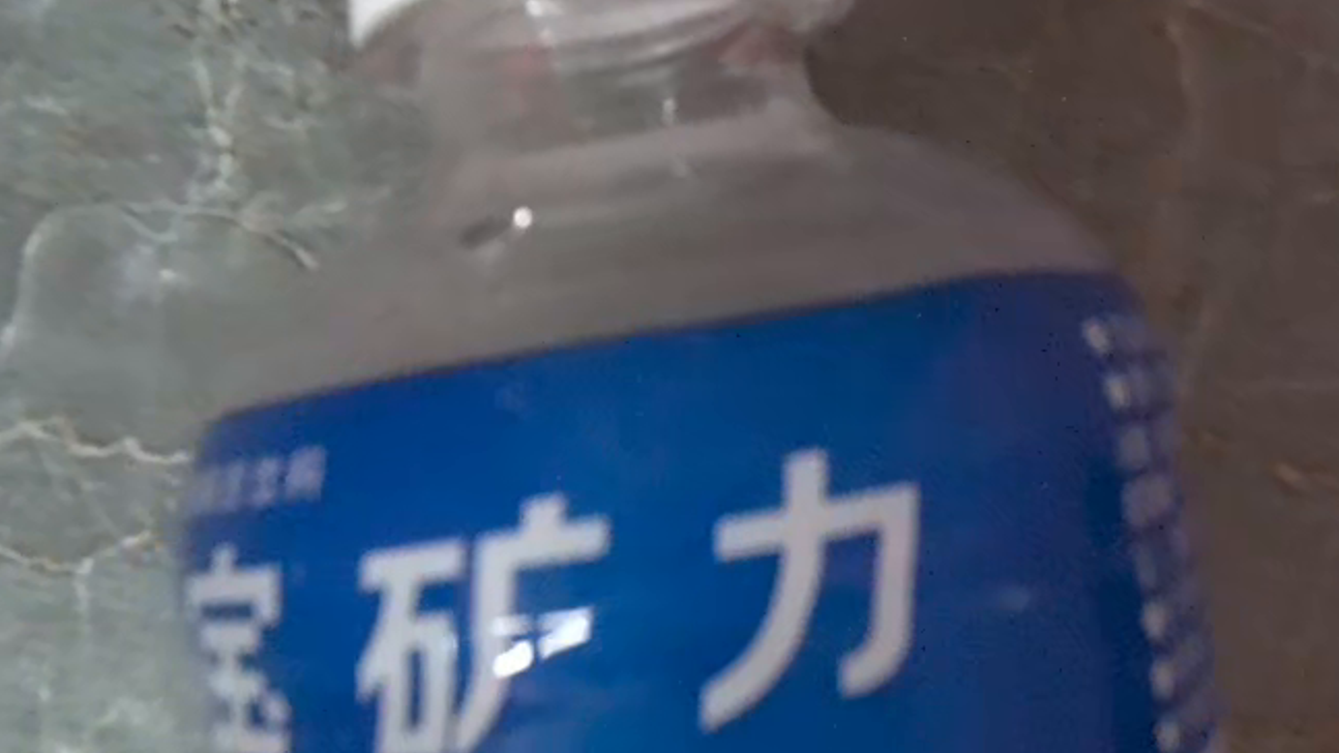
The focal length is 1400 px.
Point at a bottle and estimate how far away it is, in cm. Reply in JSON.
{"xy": [700, 673], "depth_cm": 6.2}
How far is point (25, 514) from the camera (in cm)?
12.1
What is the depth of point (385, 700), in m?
0.063
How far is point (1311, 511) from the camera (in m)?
0.136
